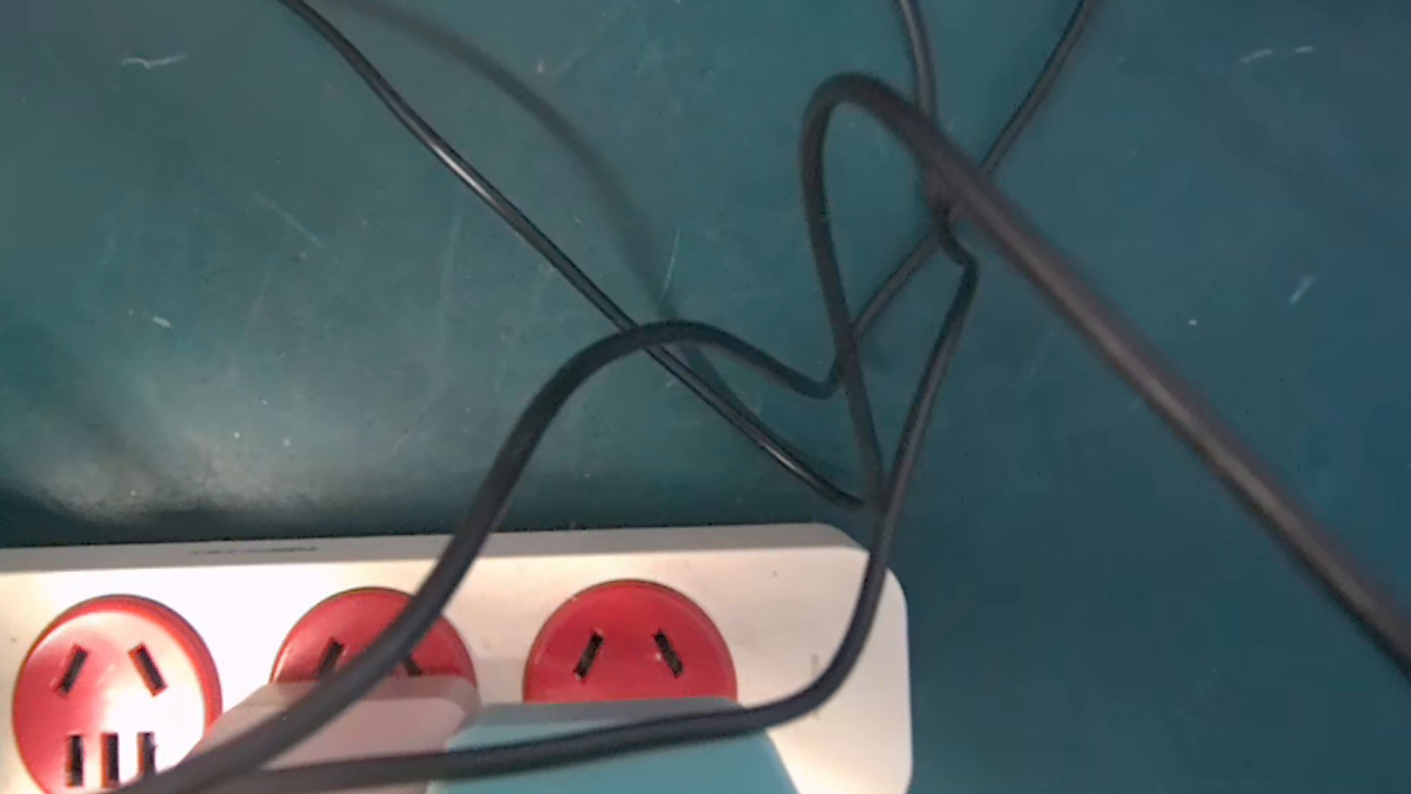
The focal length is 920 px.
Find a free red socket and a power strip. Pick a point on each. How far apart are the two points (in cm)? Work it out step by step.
Free red socket: pixel (632, 639), depth ~ 16.0 cm
Power strip: pixel (93, 650), depth ~ 15.8 cm
Offset in the image plane ~ 9.2 cm
Depth offset = 16.0 - 15.8 = 0.2 cm
Distance = sqrt(offset in the image plane**2 + depth offset**2) = sqrt(9.2**2 + 0.2**2) = 9.2 cm
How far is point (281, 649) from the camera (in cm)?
15.9
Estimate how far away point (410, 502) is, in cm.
19.3
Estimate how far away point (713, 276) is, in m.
0.191
